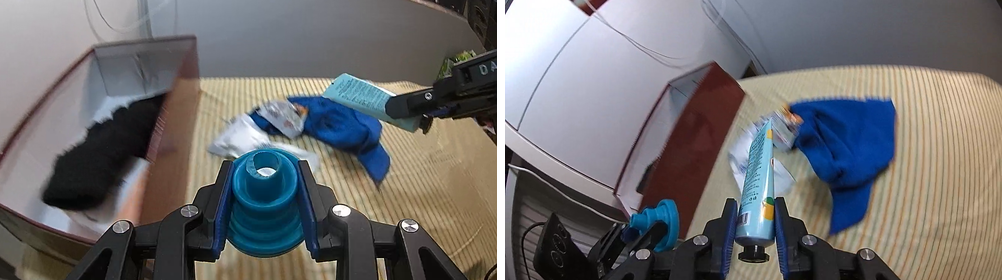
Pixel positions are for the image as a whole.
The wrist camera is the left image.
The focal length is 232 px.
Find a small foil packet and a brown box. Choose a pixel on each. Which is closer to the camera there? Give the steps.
Small foil packet: at (283, 117), depth ≈ 30.9 cm
Brown box: at (174, 143), depth ≈ 19.8 cm
Depths: 19.8 < 30.9
Closer: brown box
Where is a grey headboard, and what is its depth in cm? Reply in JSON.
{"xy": [307, 27], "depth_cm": 65.8}
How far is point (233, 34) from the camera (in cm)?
65.0
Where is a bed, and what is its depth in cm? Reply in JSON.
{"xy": [439, 177], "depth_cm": 25.8}
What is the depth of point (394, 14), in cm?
65.1
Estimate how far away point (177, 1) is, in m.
0.573
